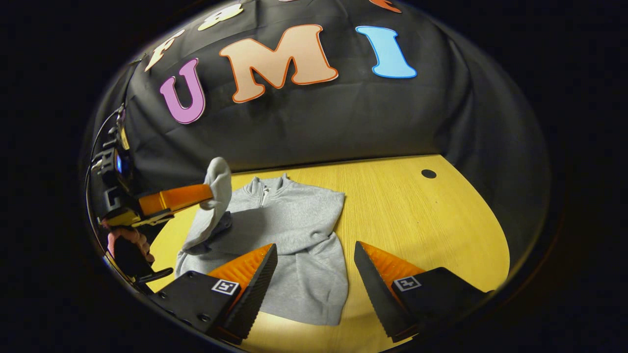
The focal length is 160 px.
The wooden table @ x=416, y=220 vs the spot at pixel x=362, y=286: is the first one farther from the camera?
Yes.
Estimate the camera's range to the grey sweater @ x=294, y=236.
0.286 m.
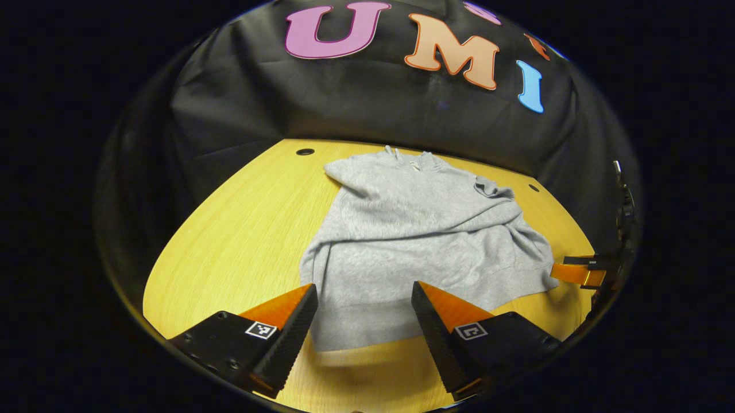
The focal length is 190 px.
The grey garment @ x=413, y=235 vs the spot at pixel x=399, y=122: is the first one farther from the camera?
No.
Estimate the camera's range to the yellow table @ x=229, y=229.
0.225 m.
